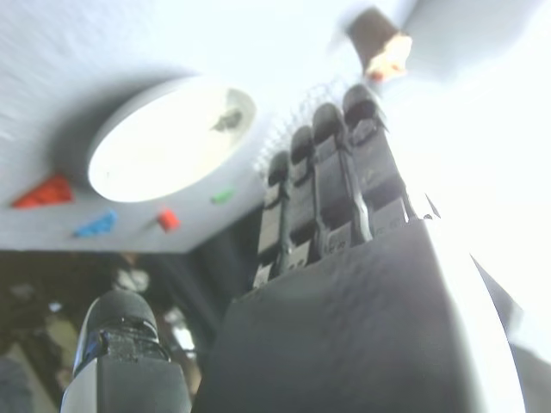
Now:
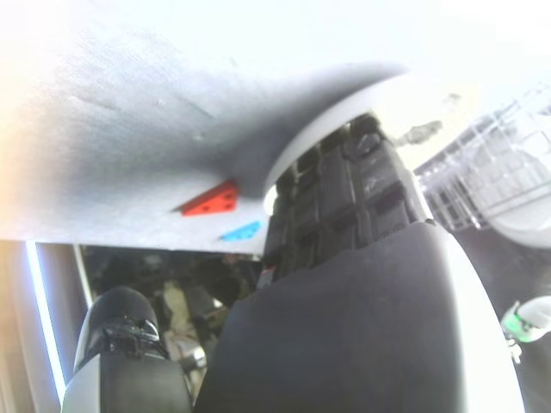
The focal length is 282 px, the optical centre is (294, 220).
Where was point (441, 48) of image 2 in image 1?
[206, 55]
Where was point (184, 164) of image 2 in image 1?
out of view
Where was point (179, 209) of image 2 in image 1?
[9, 201]
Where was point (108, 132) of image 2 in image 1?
out of view
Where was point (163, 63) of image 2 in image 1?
out of view
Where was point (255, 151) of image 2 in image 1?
[71, 141]
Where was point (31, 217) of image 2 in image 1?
out of view
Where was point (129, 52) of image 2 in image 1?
out of view
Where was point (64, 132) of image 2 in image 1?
out of view
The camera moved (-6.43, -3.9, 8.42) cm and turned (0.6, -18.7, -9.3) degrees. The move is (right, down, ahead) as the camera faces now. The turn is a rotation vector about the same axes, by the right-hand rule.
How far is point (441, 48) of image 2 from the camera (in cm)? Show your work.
Match in image 1: (206, 55)
Lens distortion: small
Corrected for the turn = (206, 55) rotated by (-0.6, 18.7, 9.3) degrees = (327, 60)
Shift in x = 327 - 441 = -114 px
Pixels from centre = 327 - 294 = 33 px
Depth = (focal length × move right - pixels from centre × move ahead) / shift = (282 × (-6.43) - 33 × 8.42) / (-114) = (-1813.26 - 277.86) / (-114) = -2091.12 / (-114) = 18.3 cm
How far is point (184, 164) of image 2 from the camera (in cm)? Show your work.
Match in image 1: out of view, so can't triangulate
Depth by eye ≈ 18.4 cm
